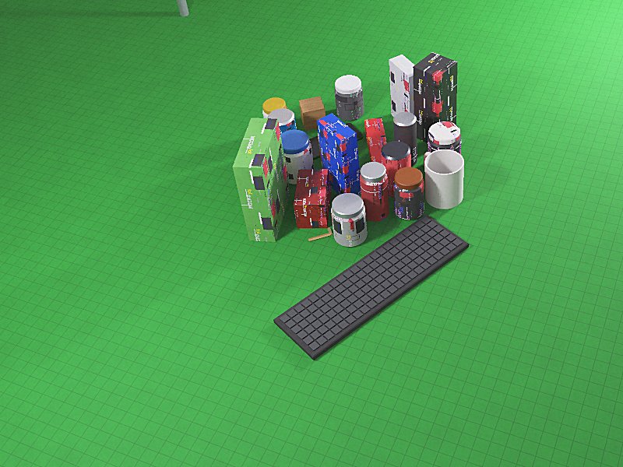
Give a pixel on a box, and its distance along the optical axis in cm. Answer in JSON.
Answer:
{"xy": [312, 198], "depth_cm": 185.2}

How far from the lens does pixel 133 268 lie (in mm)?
1866

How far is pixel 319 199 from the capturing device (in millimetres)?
1848

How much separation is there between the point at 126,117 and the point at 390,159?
2.655 feet

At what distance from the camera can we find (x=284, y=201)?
6.349 feet

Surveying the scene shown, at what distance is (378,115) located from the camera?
7.079 feet

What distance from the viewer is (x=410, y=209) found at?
1.85m

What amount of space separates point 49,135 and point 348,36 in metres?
0.89

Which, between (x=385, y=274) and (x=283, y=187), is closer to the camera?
(x=385, y=274)

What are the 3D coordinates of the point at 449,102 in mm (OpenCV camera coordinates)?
(328, -312, 1983)

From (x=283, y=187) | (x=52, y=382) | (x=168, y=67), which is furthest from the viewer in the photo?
(x=168, y=67)

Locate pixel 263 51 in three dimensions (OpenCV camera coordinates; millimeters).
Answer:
(-139, -528, 2424)

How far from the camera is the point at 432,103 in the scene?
77.06 inches

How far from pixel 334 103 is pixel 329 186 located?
35.6 centimetres

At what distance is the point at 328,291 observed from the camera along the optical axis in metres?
1.74

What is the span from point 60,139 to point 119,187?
11.37 inches

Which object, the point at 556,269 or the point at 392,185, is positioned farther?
the point at 392,185

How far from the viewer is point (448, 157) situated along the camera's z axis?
1.89 meters
